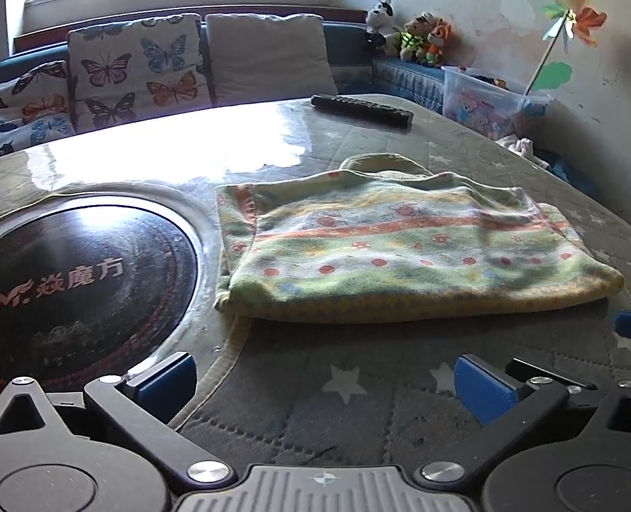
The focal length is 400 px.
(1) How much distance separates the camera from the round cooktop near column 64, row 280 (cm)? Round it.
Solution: 25 cm.
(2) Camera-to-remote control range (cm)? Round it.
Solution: 59 cm.
